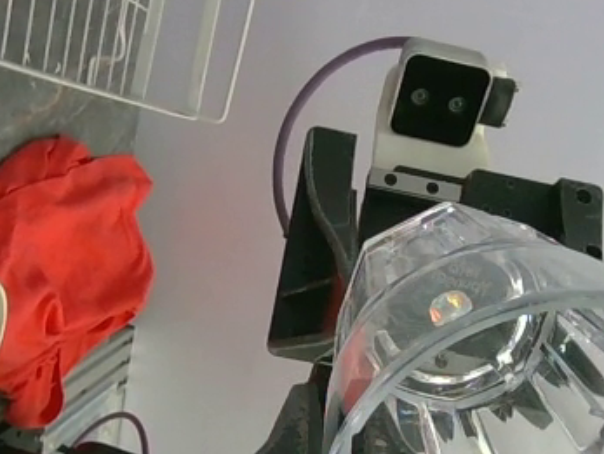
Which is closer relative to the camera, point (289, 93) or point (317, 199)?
point (317, 199)

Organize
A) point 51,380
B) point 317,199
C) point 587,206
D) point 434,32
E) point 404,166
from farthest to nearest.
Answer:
1. point 434,32
2. point 51,380
3. point 404,166
4. point 587,206
5. point 317,199

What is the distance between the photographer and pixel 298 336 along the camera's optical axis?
0.269 meters

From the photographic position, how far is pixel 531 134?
0.791m

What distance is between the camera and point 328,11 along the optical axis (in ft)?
2.679

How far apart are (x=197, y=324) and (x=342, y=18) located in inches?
16.83

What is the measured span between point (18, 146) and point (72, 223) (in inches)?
3.22

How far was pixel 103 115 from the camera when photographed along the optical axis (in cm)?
73.5

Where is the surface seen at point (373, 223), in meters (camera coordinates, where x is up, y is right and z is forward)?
(0.001, 0.034, 0.321)

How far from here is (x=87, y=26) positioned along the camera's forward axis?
0.663m

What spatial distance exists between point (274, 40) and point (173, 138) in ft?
0.570

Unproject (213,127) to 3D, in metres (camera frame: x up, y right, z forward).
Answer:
(0.120, -0.108, 0.864)

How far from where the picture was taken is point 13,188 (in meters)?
0.562

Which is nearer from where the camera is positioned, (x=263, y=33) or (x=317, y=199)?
(x=317, y=199)

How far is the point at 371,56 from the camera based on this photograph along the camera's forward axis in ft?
2.678

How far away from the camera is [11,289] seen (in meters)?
0.543

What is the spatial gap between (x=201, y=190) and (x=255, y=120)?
0.369 feet

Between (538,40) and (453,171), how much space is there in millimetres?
515

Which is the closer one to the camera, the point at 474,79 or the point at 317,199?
the point at 317,199

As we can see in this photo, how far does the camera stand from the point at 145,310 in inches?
36.27

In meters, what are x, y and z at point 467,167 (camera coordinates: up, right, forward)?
(0.029, 0.082, 0.336)

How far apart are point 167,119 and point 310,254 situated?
2.069 ft

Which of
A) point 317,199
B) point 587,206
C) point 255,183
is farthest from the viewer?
point 255,183
